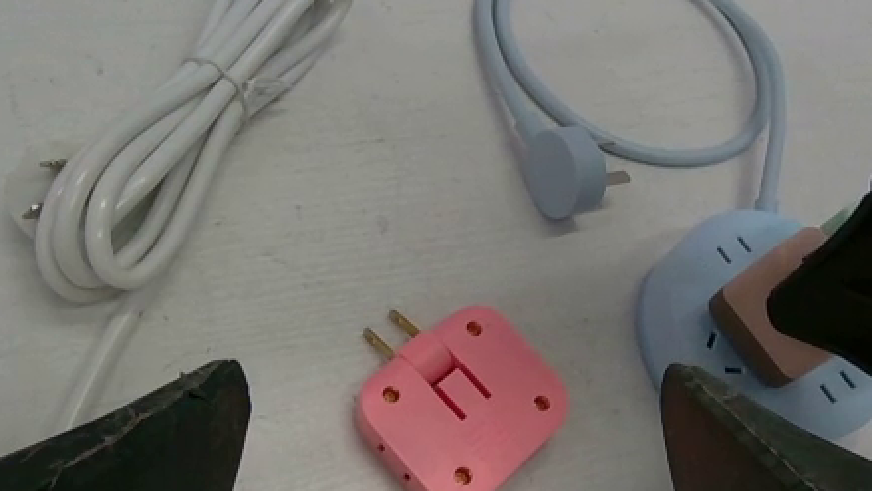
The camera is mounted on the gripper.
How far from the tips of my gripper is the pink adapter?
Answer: About 12.0 centimeters.
